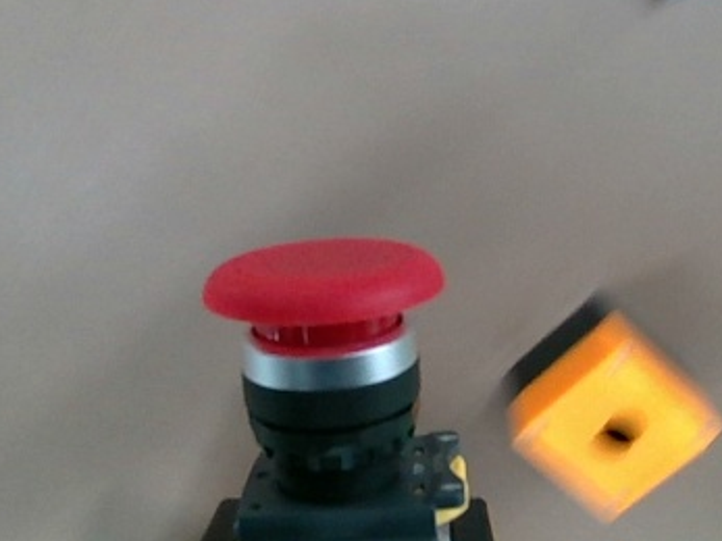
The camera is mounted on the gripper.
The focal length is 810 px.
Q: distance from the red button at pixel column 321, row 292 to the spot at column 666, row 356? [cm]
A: 38.6
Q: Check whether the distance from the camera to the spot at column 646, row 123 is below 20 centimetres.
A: no
